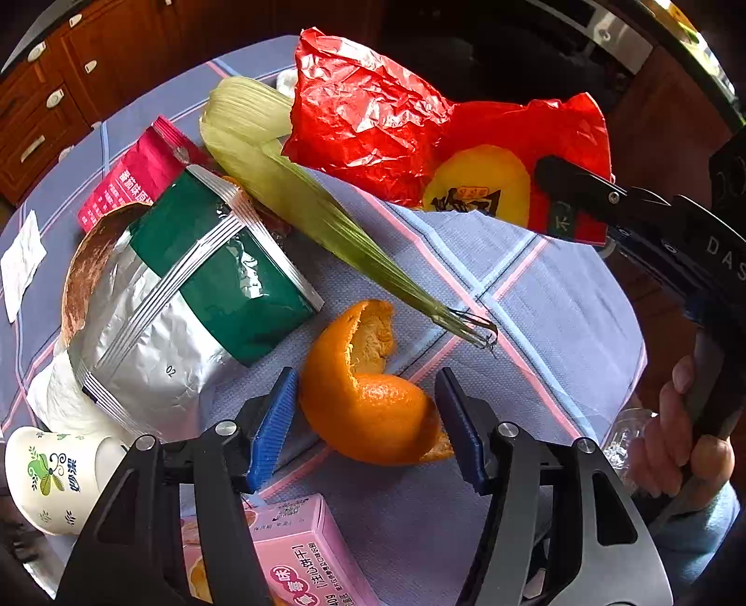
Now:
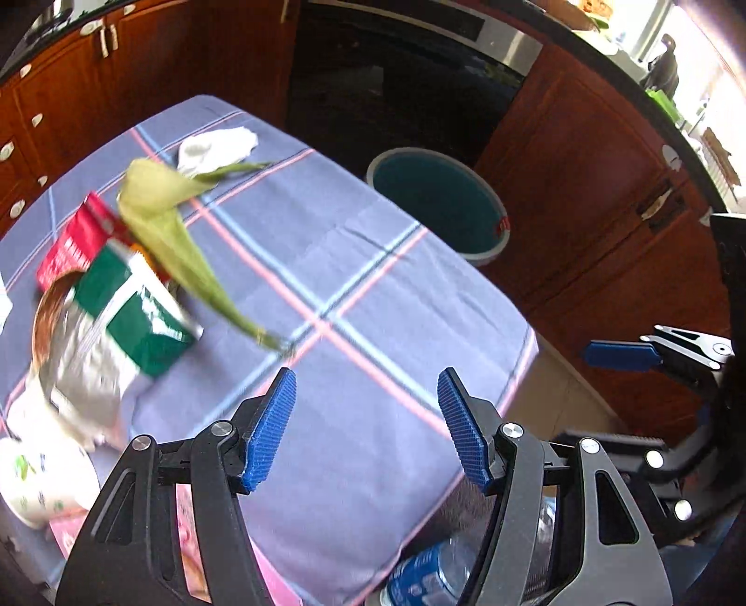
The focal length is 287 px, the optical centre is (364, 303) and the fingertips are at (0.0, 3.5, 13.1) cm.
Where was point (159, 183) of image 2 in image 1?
[260, 104]
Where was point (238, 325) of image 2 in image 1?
[399, 293]
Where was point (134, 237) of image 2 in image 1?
[224, 169]
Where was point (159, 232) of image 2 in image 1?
[265, 163]
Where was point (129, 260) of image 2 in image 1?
[225, 192]
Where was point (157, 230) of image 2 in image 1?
[260, 160]
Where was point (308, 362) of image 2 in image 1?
[462, 353]
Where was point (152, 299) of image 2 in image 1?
[256, 250]
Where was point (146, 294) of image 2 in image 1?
[247, 242]
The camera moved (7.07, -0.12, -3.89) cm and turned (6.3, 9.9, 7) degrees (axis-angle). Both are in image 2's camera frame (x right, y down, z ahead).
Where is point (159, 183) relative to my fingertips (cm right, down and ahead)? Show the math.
Same point in image 1: (260, 104)
Lens distortion: large, but it mostly cancels out here
Without the rotation = (260, 104) rotated by (-6.3, -9.9, -7) degrees = (186, 150)
Shift in y = 150 - 183 = -33 px
Pixels from centre = 150 - 303 = -153 px
Depth = (focal length * move down - pixels from centre * move ahead) / shift = (287 * (-0.12) - (-153) * (-3.89)) / (-33) = (-34.44 - 595.17) / (-33) = -629.61 / (-33) = 19.1 cm
Right of the camera: about -18.3 cm
Down from the camera: about -10.7 cm
Offset = (right, down, depth) - fingertips = (-18.3, -10.7, 19.1) - (0.0, 3.5, 13.1) = (-18.3, -14.2, 6.0) cm
Between the fingers? no
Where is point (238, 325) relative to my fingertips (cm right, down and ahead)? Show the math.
Same point in image 1: (399, 293)
Lens distortion: too large to triangulate
Estimated depth: about 16.3 cm
Right of the camera: about -7.7 cm
Down from the camera: about 1.3 cm
Offset = (right, down, depth) - fingertips = (-7.7, 1.3, 16.3) - (0.0, 3.5, 13.1) = (-7.7, -2.2, 3.2) cm
Between the fingers? no
